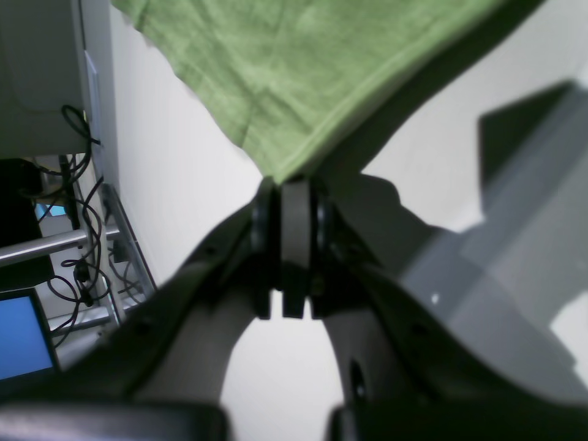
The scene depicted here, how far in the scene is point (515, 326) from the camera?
3.57 inches

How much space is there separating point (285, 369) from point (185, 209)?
164 millimetres

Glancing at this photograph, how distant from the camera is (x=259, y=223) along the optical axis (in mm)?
93

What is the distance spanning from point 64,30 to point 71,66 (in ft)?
0.186

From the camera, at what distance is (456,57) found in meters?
0.087

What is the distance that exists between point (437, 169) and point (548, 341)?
0.053 metres

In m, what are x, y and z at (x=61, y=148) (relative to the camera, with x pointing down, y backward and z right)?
(-0.140, -0.638, -0.451)

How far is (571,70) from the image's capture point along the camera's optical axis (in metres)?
0.069

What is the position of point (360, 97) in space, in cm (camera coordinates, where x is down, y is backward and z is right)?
(-4.0, -10.8, 2.1)

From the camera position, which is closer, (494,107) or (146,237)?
(494,107)

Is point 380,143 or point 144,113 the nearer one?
point 380,143

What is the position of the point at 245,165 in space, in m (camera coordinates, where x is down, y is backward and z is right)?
(-0.031, -0.192, -0.028)

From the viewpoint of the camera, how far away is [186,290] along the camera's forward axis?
0.229 ft

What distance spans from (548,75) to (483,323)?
0.219 ft

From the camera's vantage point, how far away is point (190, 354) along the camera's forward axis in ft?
0.216

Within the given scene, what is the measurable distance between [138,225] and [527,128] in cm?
49.0

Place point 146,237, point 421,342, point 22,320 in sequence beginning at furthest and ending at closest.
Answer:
point 22,320, point 146,237, point 421,342

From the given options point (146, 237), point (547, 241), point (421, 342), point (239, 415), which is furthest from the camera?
point (146, 237)

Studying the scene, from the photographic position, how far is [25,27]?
19.67 inches

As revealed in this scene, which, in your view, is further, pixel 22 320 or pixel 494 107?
pixel 22 320

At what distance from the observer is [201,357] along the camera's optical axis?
0.072 m

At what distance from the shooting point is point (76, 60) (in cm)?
56.1
